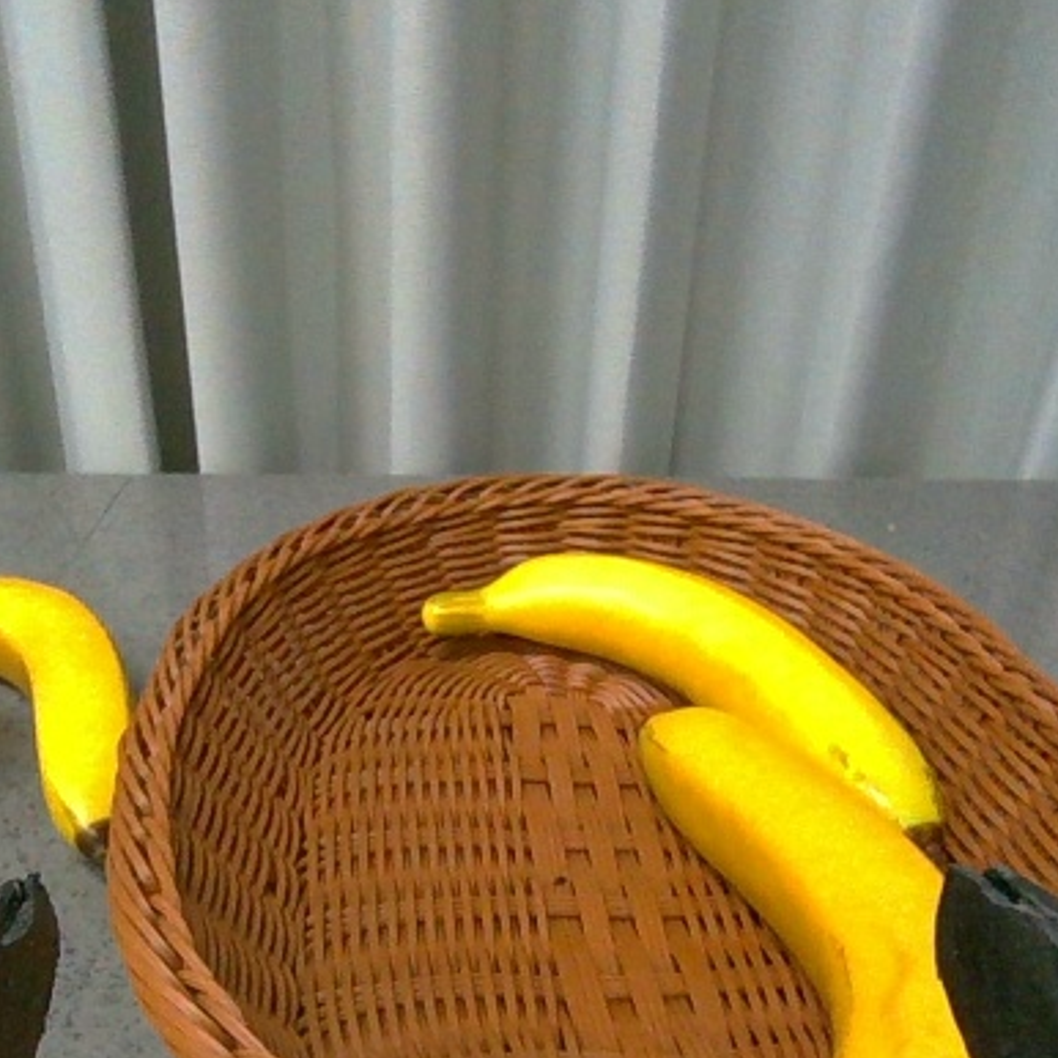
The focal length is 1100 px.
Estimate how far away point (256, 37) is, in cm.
54.6
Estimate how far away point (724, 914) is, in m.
0.304
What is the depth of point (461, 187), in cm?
57.5
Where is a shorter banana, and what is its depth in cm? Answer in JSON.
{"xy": [17, 629], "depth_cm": 40.7}
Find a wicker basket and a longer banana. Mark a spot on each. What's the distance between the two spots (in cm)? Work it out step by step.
Wicker basket: pixel (423, 941), depth ≈ 29.7 cm
Longer banana: pixel (661, 620), depth ≈ 38.7 cm
Gap across the image ≈ 12.6 cm
Depth gap = 38.7 − 29.7 = 9.0 cm
Straight-line distance = √(gap across the image² + depth gap²) = √(12.6² + 9.0²) = 15.5 cm
